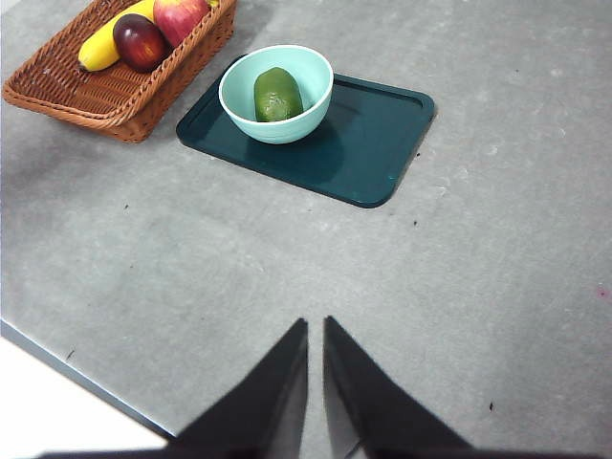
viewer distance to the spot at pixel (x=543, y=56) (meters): 0.51
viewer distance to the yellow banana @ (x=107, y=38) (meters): 0.55
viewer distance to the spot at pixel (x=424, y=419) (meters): 0.07
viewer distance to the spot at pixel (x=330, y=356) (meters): 0.10
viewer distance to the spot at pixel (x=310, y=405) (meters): 0.33
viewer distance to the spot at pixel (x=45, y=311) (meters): 0.40
